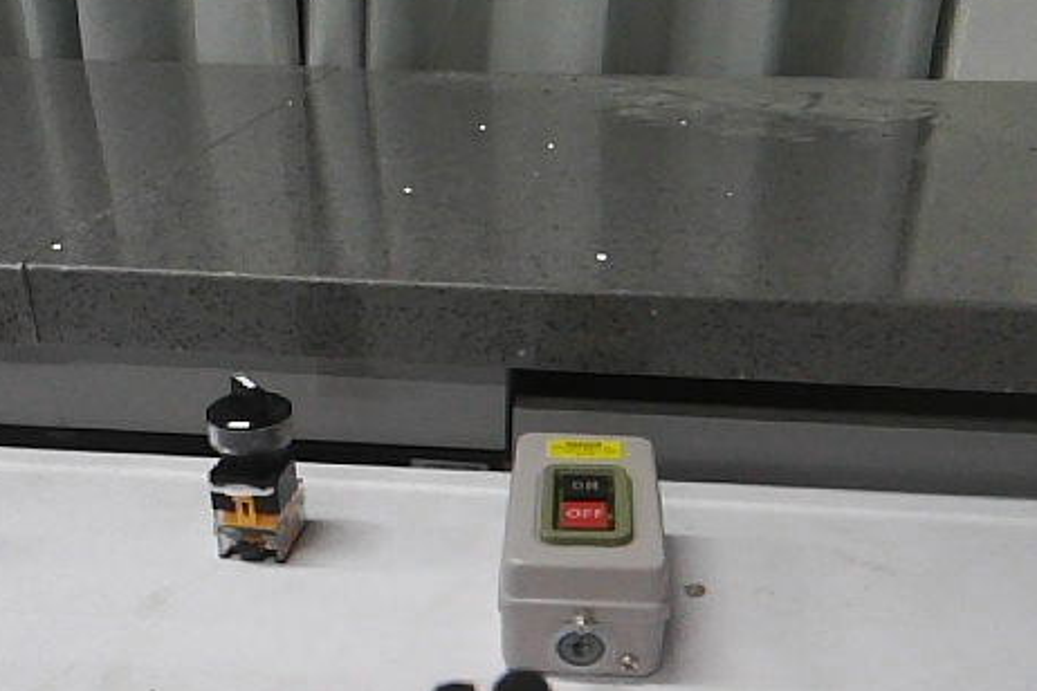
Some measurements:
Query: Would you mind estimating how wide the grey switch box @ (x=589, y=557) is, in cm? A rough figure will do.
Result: 6cm
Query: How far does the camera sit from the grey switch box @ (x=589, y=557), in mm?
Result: 381mm
